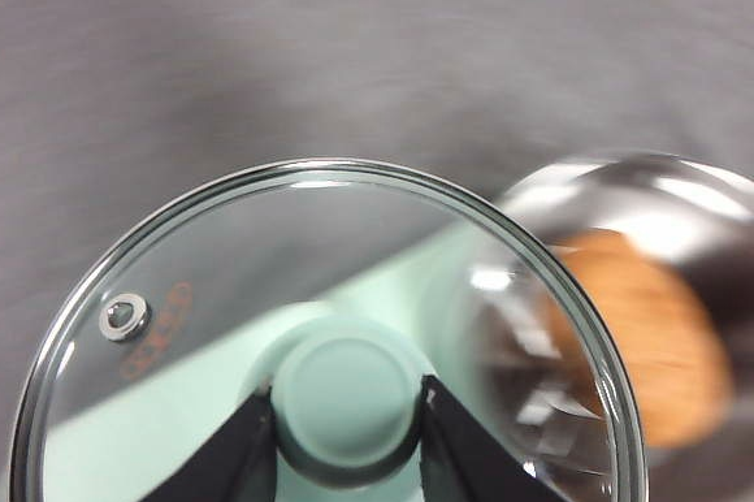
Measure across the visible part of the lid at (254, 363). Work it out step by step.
Actual size ≈ 15.3 cm
Opposite edges: (35, 363), (619, 363)
Apparent size = 619 - 35 = 584 px
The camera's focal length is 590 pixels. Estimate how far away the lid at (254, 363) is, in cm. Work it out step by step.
Depth = focal length * actual size / apparent size = 590 * 15.3 / 584 = 15.5 cm
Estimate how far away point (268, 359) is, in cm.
13.0
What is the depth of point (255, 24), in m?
0.42
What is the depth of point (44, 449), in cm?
14.6
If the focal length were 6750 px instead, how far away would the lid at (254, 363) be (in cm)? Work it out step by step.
Depth = focal length * actual size / apparent size = 6750 * 15.3 / 584 = 176.8 cm
